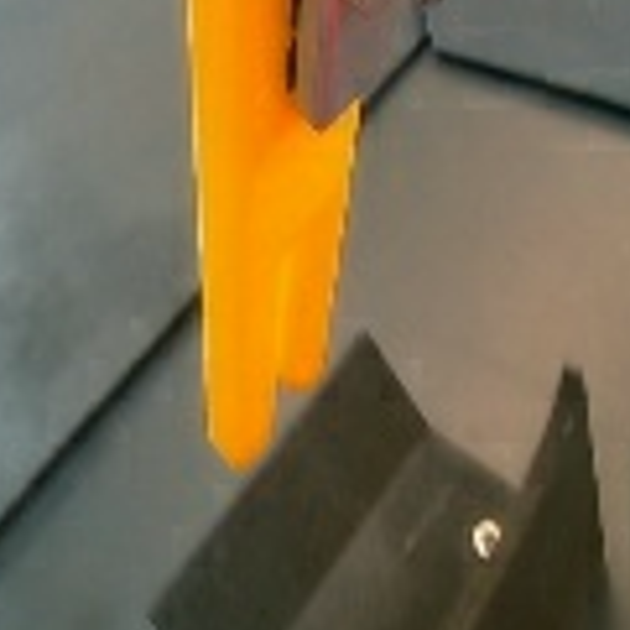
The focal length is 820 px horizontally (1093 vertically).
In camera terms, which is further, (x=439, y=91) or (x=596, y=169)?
(x=439, y=91)

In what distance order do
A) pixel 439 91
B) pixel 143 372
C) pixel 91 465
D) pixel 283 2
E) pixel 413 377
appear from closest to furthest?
1. pixel 283 2
2. pixel 413 377
3. pixel 91 465
4. pixel 143 372
5. pixel 439 91

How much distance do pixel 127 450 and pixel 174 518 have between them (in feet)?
0.150

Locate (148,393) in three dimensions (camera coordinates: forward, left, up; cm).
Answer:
(42.0, 8.6, -3.0)

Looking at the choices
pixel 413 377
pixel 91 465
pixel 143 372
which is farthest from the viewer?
pixel 143 372

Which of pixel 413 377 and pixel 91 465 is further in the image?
pixel 91 465

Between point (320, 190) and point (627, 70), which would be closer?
point (320, 190)

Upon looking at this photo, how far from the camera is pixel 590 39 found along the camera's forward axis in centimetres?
43.1

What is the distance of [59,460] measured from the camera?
410mm

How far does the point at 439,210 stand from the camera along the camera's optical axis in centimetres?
42.8

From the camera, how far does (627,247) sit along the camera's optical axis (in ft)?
1.235

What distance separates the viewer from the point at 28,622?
14.26 inches

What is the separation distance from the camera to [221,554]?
1.017ft

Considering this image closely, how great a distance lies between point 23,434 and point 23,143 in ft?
0.386

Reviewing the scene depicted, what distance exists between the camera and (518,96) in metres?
0.460

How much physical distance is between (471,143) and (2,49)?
261 mm

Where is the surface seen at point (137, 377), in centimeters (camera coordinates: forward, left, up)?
(42.9, 9.4, -2.4)

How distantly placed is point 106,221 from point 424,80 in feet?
0.661

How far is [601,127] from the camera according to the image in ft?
1.392

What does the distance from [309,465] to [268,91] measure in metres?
0.197

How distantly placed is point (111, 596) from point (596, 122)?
29.5 cm

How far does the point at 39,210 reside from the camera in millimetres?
421

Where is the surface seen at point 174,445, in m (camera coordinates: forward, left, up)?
(0.394, 0.068, -0.046)
